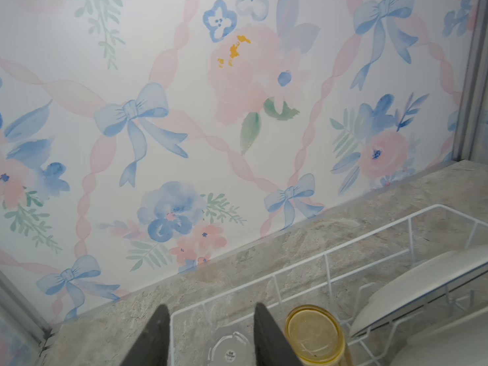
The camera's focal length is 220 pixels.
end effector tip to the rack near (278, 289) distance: 0.389m
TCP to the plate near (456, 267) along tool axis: 0.081m
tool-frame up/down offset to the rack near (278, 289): down by 0.272m
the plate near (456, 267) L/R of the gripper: right
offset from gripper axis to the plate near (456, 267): right by 0.218m, down by 0.057m
